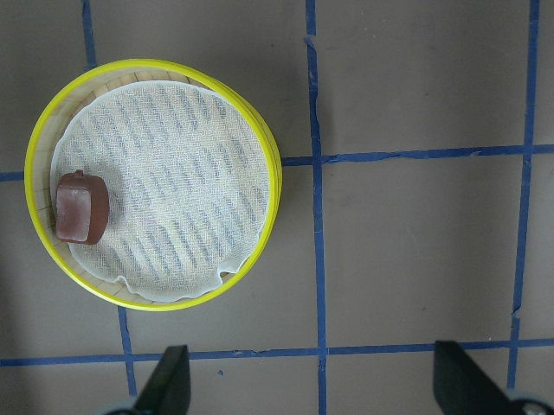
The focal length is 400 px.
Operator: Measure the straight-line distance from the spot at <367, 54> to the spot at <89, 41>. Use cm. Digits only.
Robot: 30.2
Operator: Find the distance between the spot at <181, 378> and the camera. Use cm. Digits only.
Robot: 13.4
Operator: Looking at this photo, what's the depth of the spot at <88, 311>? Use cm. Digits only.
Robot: 49.5
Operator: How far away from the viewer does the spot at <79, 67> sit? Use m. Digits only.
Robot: 0.440
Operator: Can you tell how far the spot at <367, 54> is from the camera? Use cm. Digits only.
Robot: 43.2
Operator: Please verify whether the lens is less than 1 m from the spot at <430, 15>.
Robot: Yes.
